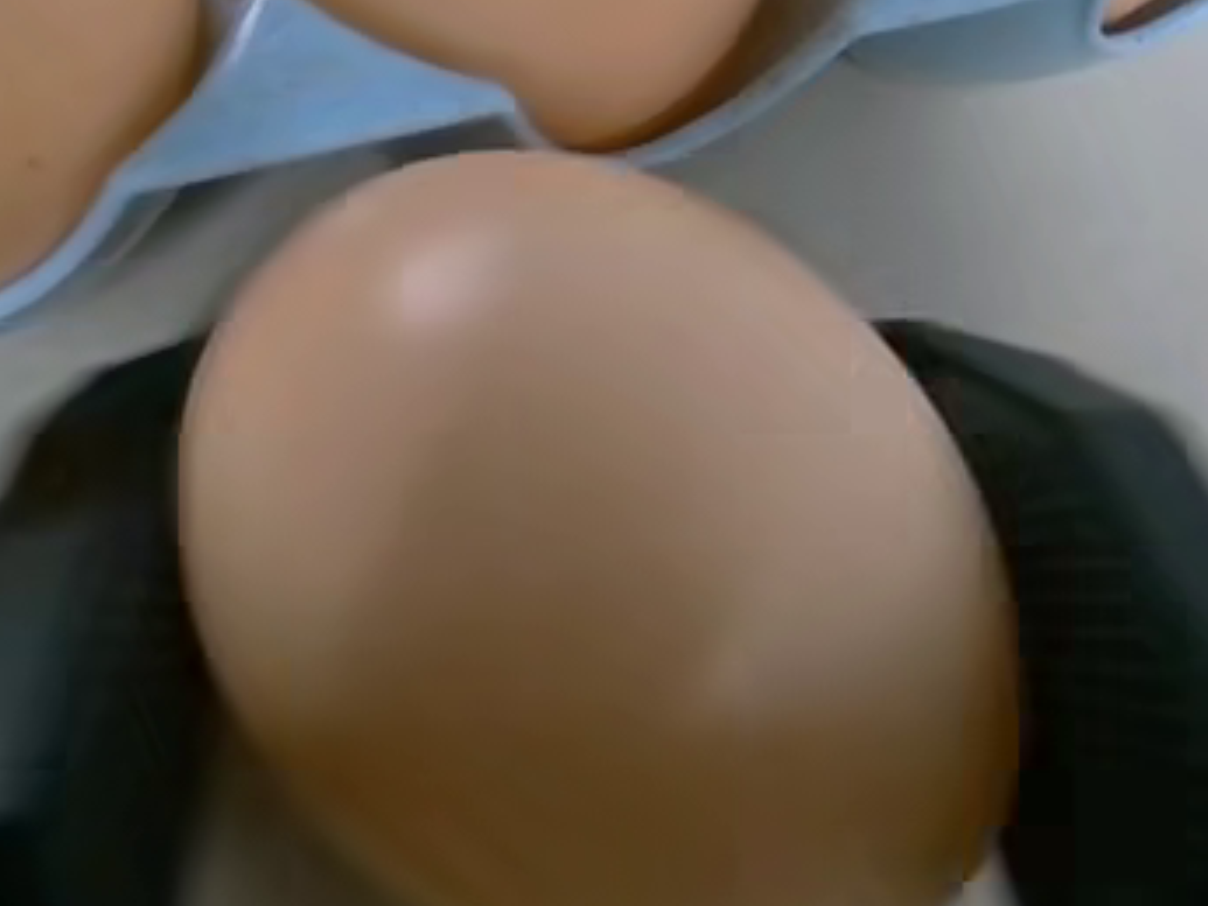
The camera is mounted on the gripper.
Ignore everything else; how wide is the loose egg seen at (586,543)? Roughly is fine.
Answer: 2 inches
